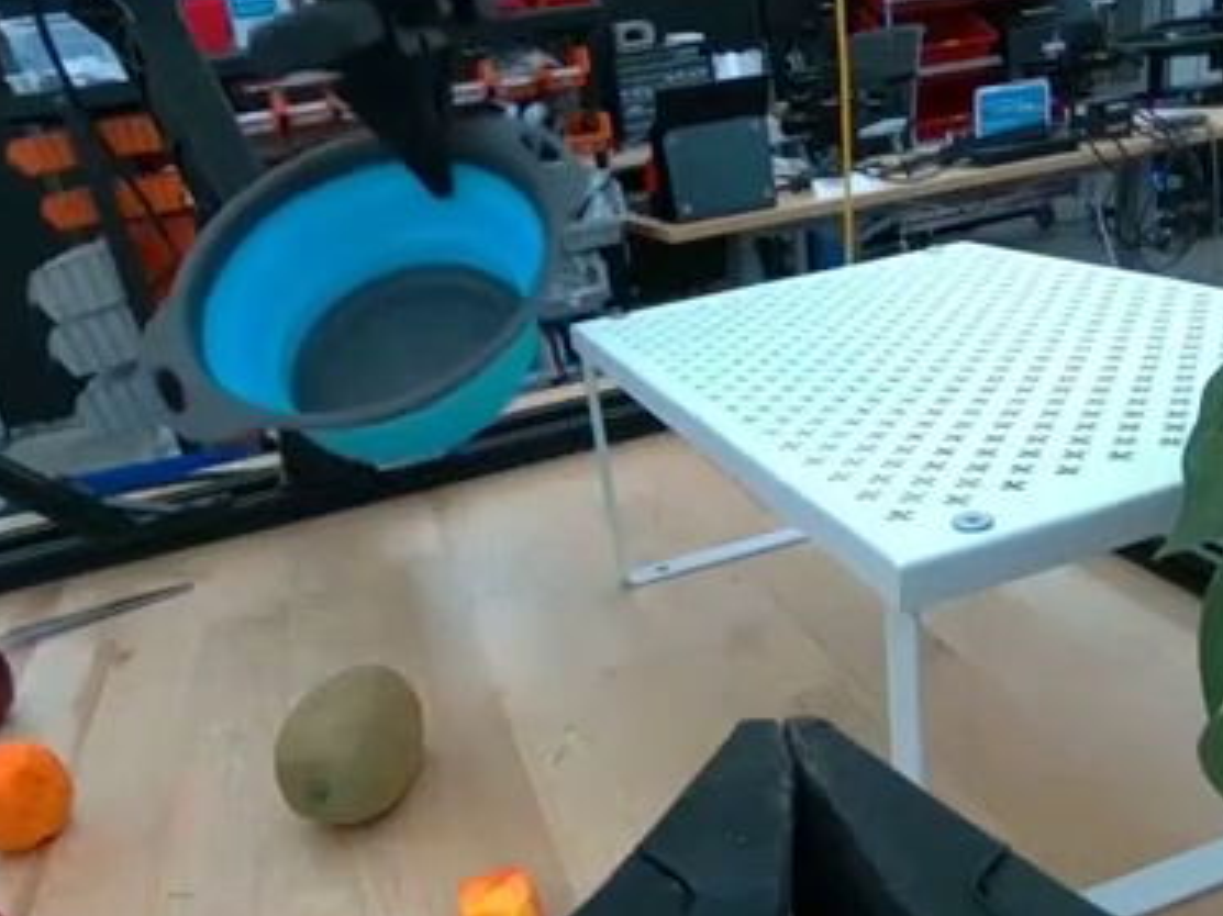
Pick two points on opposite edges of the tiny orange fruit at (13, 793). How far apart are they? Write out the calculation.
True size ~ 4.2 cm
Edge pixels: (13, 743), (13, 851)
Size in pixels = 851 - 743 = 108 px
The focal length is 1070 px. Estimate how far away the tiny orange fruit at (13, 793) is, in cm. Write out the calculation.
Distance = focal length * true size / size in pixels = 1070 * 4.2 / 108 = 41.6 cm
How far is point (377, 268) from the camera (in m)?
0.56
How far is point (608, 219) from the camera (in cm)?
229.5
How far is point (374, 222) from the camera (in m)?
0.55
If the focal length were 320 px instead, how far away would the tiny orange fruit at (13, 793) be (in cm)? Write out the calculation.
Distance = focal length * true size / size in pixels = 320 * 4.2 / 108 = 12.4 cm
